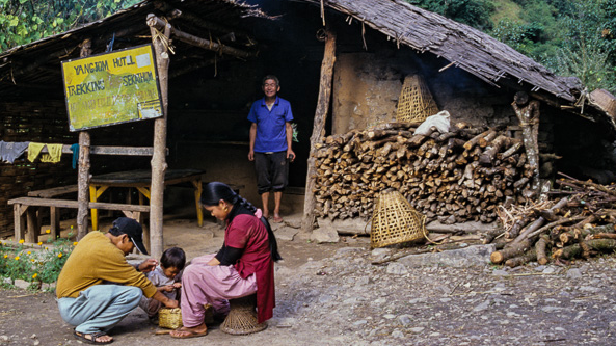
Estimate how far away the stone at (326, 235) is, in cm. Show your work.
Endpoints: (310, 236), (338, 235)
Physical size ≈ 35.5 cm
Apparent size = √((338 - 310)² + (236 - 235)²) = 28 px
Focal length ≈ 580 px
Depth = focal length · physical size / apparent size = 580 · 35.5 / 28 = 735.4 cm
